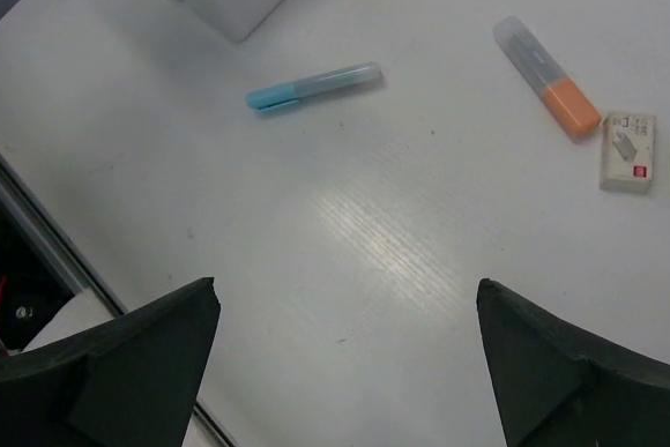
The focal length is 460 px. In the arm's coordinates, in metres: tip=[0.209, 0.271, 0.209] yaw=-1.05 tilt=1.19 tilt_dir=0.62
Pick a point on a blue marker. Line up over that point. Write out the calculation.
Blue marker: at (288, 94)
Going straight down, the gripper lands at: (419, 337)
Offset right in the image ≈ -0.103 m
Offset up in the image ≈ 0.202 m
Image right, in the arm's axes = (cos(yaw), sin(yaw)) = (cos(-1.05), sin(-1.05)) = (0.498, -0.867)
Image up, in the arm's axes = (-sin(yaw), cos(yaw)) = (0.867, 0.498)
Move = offset right × image right + offset up × image up = -0.103 × (0.498, -0.867) + 0.202 × (0.867, 0.498) = (0.124, 0.190) m
Goal = tip + move = (0.209, 0.271) + (0.124, 0.190) = (0.333, 0.461) m
Length of the move = √(0.124² + 0.190²) = 0.227 m
Lined up already (within 0.02 m)? 0.227 ≥ 0.02, so no
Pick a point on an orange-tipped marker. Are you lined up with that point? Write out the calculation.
Orange-tipped marker: at (559, 94)
Going straight down, the gripper lands at: (419, 337)
Offset right in the image ≈ 0.111 m
Offset up in the image ≈ 0.174 m
Image right, in the arm's axes = (cos(yaw), sin(yaw)) = (cos(-1.05), sin(-1.05)) = (0.498, -0.867)
Image up, in the arm's axes = (-sin(yaw), cos(yaw)) = (0.867, 0.498)
Move = offset right × image right + offset up × image up = 0.111 × (0.498, -0.867) + 0.174 × (0.867, 0.498) = (0.206, -0.010) m
Goal = tip + move = (0.209, 0.271) + (0.206, -0.010) = (0.415, 0.261) m
Length of the move = √(0.206² + (-0.010)²) = 0.206 m
Lined up (within 0.02 m)? 0.206 ≥ 0.02, so no
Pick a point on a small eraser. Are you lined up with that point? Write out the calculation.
Small eraser: at (626, 155)
Going straight down, the gripper lands at: (419, 337)
Offset right in the image ≈ 0.150 m
Offset up in the image ≈ 0.120 m
Image right, in the arm's axes = (cos(yaw), sin(yaw)) = (cos(-1.05), sin(-1.05)) = (0.498, -0.867)
Image up, in the arm's axes = (-sin(yaw), cos(yaw)) = (0.867, 0.498)
Move = offset right × image right + offset up × image up = 0.150 × (0.498, -0.867) + 0.120 × (0.867, 0.498) = (0.179, -0.070) m
Goal = tip + move = (0.209, 0.271) + (0.179, -0.070) = (0.388, 0.201) m
Length of the move = √(0.179² + (-0.070)²) = 0.192 m
Lined up (within 0.02 m)? 0.192 ≥ 0.02, so no
